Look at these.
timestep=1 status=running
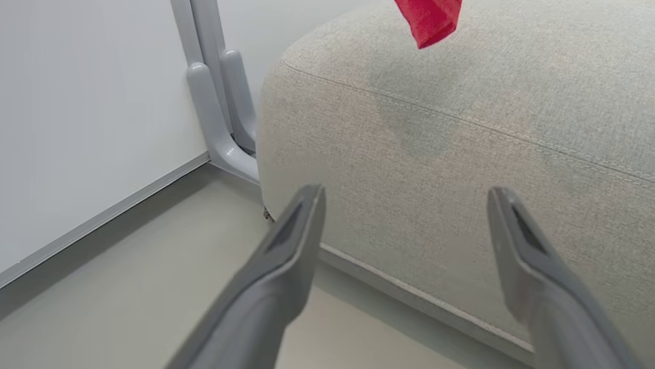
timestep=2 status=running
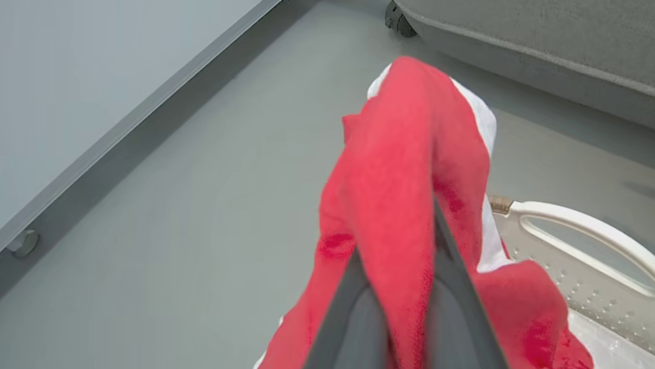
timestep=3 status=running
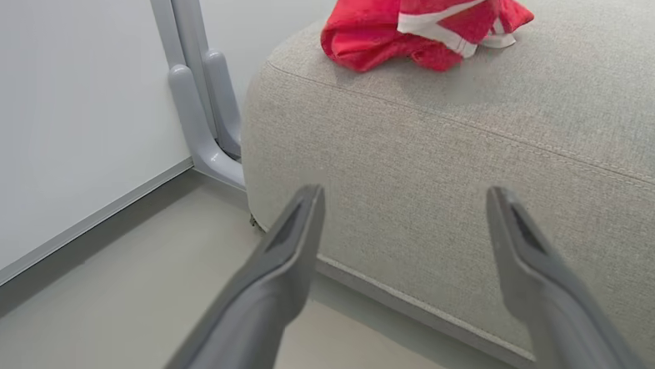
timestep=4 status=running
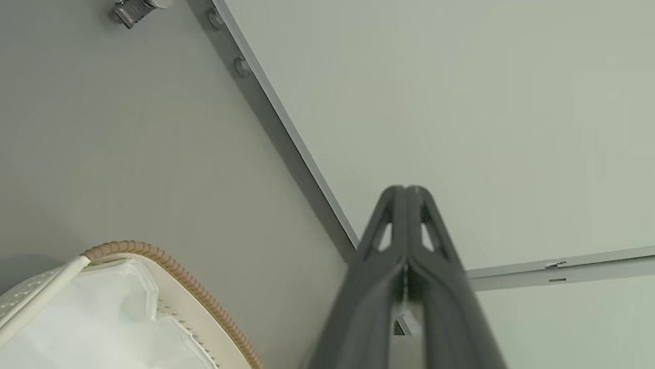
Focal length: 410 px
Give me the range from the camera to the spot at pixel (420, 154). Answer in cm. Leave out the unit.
73.1
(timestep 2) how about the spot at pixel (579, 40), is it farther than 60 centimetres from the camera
No.
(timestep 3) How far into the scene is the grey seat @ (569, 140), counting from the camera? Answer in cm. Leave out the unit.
30.0
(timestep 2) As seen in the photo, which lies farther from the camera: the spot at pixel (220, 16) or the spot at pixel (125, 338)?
spot at pixel (220, 16)
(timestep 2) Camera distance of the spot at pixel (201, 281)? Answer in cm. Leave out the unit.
48.4
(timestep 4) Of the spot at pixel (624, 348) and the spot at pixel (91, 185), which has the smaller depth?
spot at pixel (91, 185)
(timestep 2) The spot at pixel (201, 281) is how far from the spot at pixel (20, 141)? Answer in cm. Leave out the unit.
23.8
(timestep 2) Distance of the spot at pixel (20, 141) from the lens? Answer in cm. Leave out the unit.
47.0
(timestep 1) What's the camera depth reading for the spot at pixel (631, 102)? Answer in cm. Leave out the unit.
31.4
